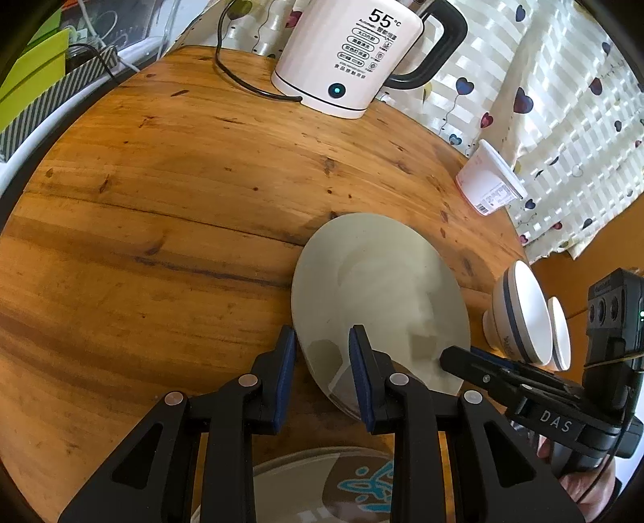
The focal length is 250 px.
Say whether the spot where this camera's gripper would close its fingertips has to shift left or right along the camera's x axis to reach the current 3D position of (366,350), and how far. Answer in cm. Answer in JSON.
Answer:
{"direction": "right", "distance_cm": 1.9}

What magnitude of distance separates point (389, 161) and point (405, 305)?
0.19 m

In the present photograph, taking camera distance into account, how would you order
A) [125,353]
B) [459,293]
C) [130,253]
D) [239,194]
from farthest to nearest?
[459,293]
[239,194]
[130,253]
[125,353]

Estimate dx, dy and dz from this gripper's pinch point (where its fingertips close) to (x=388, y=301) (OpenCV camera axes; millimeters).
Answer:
(46, -13, 32)

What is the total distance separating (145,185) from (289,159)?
11.8 cm

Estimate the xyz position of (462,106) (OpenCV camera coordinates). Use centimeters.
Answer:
(32.8, -37.8, 40.8)

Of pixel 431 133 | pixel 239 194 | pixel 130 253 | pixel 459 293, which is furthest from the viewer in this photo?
pixel 431 133

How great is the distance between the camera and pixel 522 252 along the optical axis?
0.40 m

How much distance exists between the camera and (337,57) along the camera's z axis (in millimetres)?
196

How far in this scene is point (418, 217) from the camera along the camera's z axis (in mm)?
240

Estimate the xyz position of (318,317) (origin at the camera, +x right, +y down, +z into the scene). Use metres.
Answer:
(-0.001, 0.025, 0.127)

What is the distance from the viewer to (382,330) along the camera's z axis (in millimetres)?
151

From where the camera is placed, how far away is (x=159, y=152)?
0.470 ft

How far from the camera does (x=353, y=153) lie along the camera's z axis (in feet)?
0.79

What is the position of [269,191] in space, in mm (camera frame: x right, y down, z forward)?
(-37, -57, 170)

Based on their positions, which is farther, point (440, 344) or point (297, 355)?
point (440, 344)

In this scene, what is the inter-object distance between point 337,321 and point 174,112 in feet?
0.76

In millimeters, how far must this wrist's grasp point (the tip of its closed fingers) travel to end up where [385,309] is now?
52

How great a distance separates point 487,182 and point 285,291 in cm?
33.9

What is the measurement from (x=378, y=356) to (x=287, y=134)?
0.687 ft

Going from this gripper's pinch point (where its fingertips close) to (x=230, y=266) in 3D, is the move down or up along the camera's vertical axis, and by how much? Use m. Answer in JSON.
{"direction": "up", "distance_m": 0.037}

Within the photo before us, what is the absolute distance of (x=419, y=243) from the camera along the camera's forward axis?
189mm

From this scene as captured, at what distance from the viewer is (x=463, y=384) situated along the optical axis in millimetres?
172

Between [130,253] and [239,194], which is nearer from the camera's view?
[130,253]

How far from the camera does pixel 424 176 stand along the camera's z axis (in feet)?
0.97

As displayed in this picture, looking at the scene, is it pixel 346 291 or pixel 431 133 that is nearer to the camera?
pixel 346 291

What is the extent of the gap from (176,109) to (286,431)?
271 millimetres
